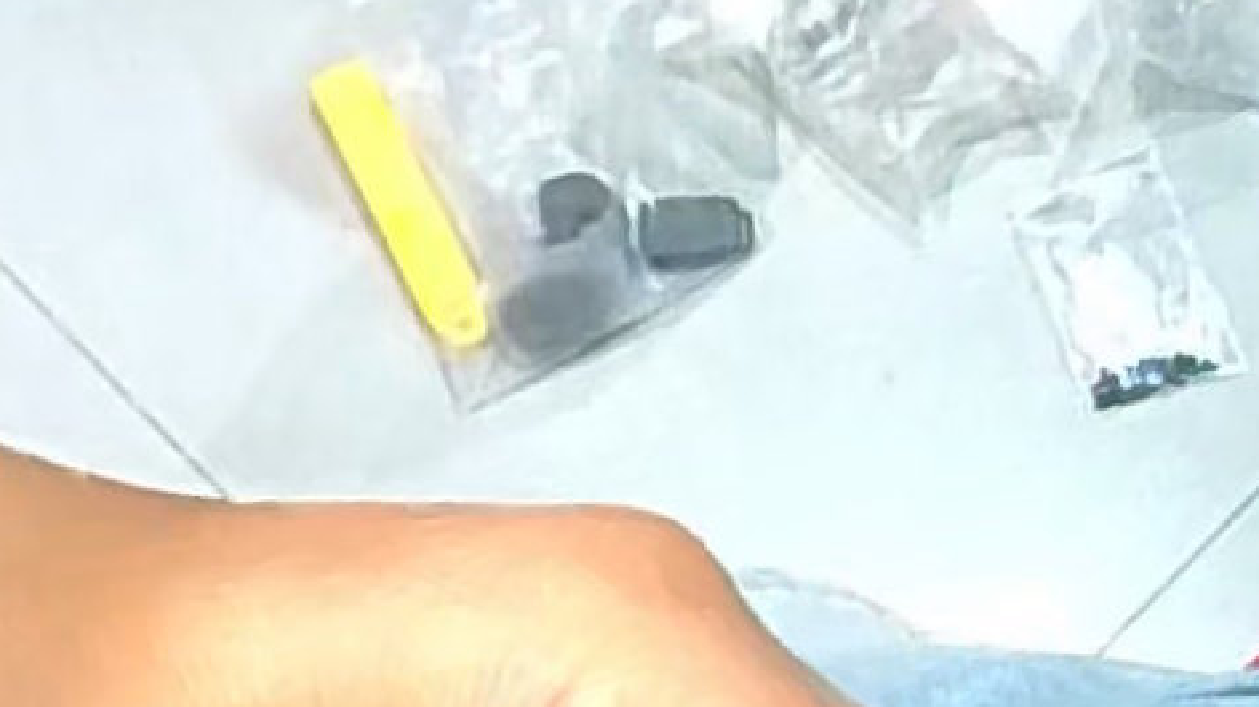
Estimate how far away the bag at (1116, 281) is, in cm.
72.6
